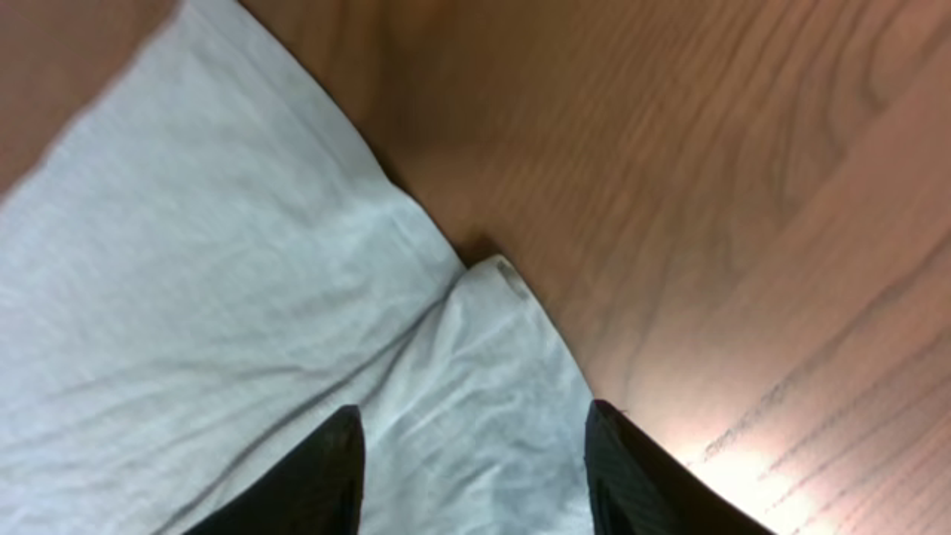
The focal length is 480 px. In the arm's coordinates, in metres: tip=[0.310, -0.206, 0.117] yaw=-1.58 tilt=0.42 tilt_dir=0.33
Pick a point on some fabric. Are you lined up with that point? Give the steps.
Fabric: pixel (239, 290)
Where the gripper would land: (513, 331)
Error right in the image: about -0.137 m
Error up in the image: about 0.017 m
Image right, in the arm's axes = (cos(yaw), sin(yaw)) = (cos(-1.58), sin(-1.58)) = (-0.009, -1.000)
Image up, in the arm's axes = (-sin(yaw), cos(yaw)) = (1.000, -0.009)
Move = error right * image right + error up * image up = -0.137 * (-0.009, -1.000) + 0.017 * (1.000, -0.009) = (0.018, 0.137) m
Target = tip + move = (0.310, -0.206) + (0.018, 0.137) = (0.328, -0.069) m
Length of the move = sqrt(0.018^2 + 0.137^2) = 0.138 m
Lined up (within 0.02 m)? 0.138 >= 0.02, so no
